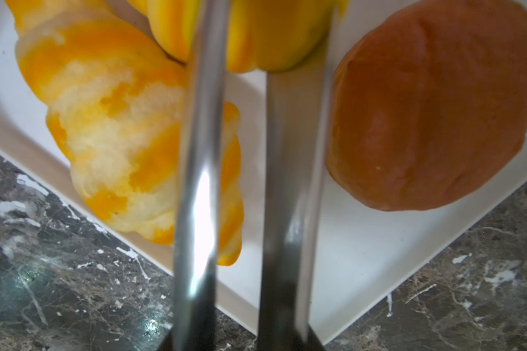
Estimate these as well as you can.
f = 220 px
Q1. TCP to the round brown bun, side/vertical/depth components? I need it in m. Leave out the unit. Positive means right and down and forward.
A1. +0.075, -0.083, +0.026

